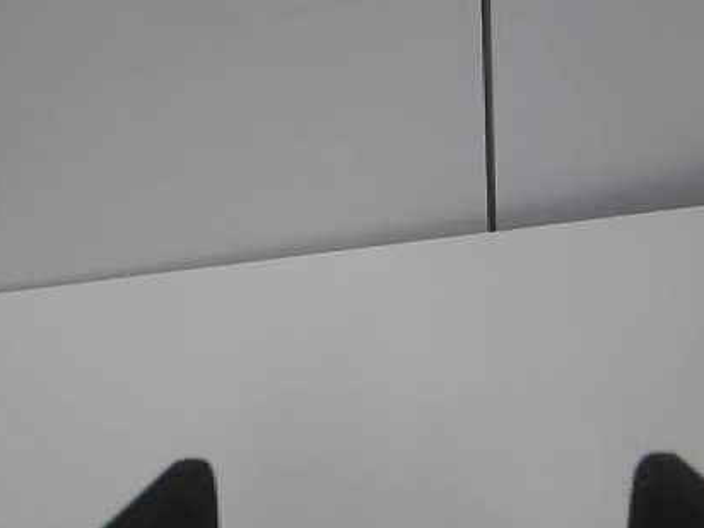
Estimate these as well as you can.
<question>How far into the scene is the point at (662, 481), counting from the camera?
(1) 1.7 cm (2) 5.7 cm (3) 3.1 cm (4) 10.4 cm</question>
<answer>4</answer>
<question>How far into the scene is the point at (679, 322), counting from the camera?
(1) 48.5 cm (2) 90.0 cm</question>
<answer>1</answer>
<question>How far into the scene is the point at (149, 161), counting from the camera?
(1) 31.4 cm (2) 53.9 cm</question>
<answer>2</answer>
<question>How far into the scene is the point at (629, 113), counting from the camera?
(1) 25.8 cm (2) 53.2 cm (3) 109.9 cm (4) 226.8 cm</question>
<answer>2</answer>
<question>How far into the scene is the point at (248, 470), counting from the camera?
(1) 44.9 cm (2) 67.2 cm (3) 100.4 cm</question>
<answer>1</answer>
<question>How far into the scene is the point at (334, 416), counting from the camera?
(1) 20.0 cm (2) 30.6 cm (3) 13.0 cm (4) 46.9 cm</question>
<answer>4</answer>
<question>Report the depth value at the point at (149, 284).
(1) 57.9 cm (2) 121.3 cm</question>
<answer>1</answer>
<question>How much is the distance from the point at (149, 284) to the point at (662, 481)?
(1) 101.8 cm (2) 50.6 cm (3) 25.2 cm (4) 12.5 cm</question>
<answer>2</answer>
